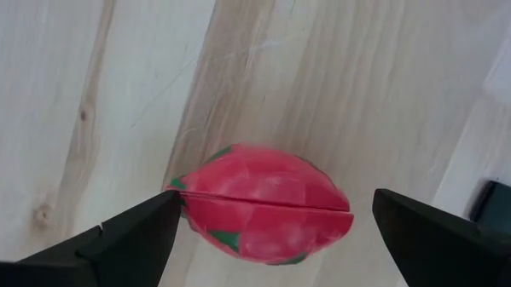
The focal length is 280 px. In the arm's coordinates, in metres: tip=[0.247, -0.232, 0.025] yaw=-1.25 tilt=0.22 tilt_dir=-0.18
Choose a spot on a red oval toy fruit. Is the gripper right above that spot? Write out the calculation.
Red oval toy fruit: pixel (267, 209)
Spot straight below the gripper: (279, 204)
Gap right in the picture ~ -0.008 m
Gap up in the picture ~ 0.006 m
Picture right, in the arm's axes = (cos(yaw), sin(yaw)) = (cos(-1.25), sin(-1.25)) = (0.315, -0.949)
Picture up, in the arm's axes = (-sin(yaw), cos(yaw)) = (0.949, 0.315)
Move = gap right * picture right + gap up * picture up = -0.008 * (0.315, -0.949) + 0.006 * (0.949, 0.315) = (0.003, 0.009) m
New position = tip + move = (0.247, -0.232) + (0.003, 0.009) = (0.250, -0.223) m
Distance to move = sqrt(0.003**2 + 0.009**2) = 0.009 m
Lined up (within 0.02 m)? 0.009 < 0.02, so yes
